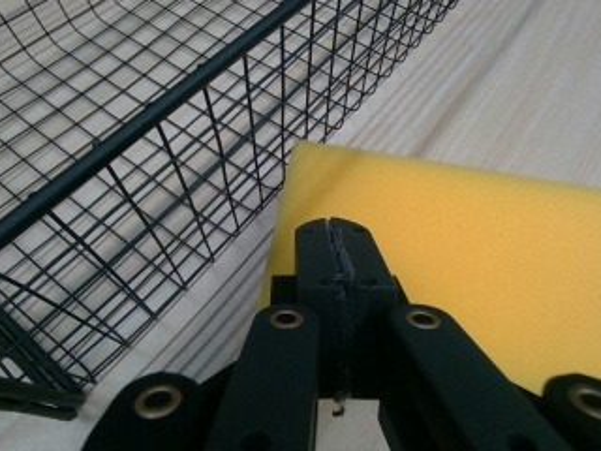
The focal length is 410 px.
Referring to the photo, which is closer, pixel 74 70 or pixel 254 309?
pixel 254 309

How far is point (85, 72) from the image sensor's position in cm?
19.0

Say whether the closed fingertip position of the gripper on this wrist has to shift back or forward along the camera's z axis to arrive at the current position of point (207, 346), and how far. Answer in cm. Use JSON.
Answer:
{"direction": "forward", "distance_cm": 2.1}

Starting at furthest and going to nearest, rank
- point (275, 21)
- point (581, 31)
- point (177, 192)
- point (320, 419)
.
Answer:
point (581, 31), point (177, 192), point (320, 419), point (275, 21)

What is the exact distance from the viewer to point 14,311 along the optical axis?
0.450 ft

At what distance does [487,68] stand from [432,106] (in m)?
0.039

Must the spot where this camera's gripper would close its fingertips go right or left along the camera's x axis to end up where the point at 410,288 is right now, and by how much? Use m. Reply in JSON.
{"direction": "right", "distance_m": 0.023}

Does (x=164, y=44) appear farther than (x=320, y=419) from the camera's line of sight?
Yes

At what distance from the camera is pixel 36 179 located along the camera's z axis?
0.160 meters

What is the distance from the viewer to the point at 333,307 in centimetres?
7.7

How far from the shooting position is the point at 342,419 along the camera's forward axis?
0.123 m

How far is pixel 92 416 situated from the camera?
0.124 metres

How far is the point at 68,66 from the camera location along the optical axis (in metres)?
0.191

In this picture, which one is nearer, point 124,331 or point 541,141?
point 124,331

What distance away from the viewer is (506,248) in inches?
4.76

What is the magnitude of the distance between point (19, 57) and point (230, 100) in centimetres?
10.7

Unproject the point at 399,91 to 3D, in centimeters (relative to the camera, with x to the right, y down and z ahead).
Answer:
(4.6, -6.2, 18.9)

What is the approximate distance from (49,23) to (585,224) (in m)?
0.251

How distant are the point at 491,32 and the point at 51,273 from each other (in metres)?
0.231

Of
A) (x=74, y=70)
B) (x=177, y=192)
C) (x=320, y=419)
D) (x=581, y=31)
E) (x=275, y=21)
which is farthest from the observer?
(x=581, y=31)

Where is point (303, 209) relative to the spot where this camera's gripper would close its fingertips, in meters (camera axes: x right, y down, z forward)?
(-0.007, -0.012, 0.000)

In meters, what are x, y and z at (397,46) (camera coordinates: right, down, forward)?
(0.045, -0.084, 0.192)

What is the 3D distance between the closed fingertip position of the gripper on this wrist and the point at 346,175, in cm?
3.0

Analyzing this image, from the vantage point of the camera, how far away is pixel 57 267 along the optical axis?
0.474 feet

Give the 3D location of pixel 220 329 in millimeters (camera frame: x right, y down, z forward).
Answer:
(-27, 35, 137)

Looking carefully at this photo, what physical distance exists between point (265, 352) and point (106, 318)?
96 millimetres
